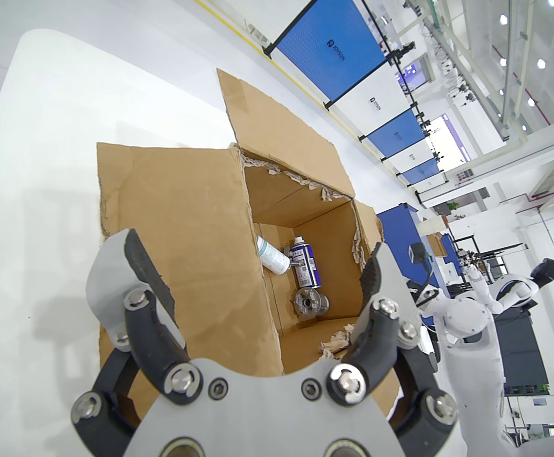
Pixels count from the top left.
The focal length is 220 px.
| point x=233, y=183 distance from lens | 20 cm |
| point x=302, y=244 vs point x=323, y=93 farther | Point x=323, y=93 |
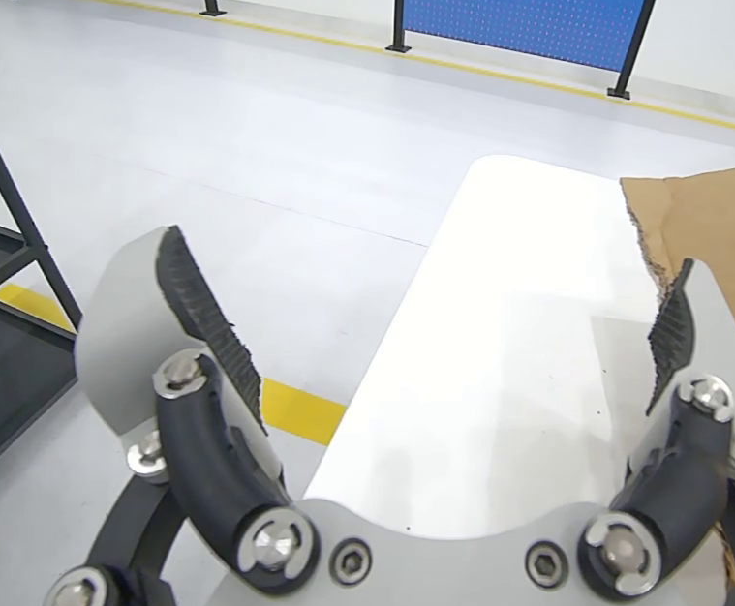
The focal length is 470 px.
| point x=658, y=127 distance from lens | 213 cm |
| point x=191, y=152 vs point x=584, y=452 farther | Point x=191, y=152 |
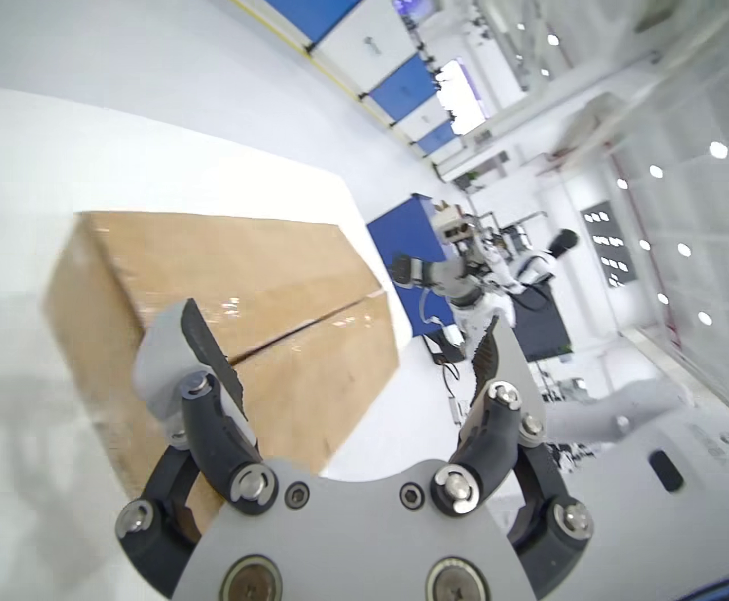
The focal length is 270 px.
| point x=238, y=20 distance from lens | 212 cm |
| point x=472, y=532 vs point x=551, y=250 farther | Point x=551, y=250 |
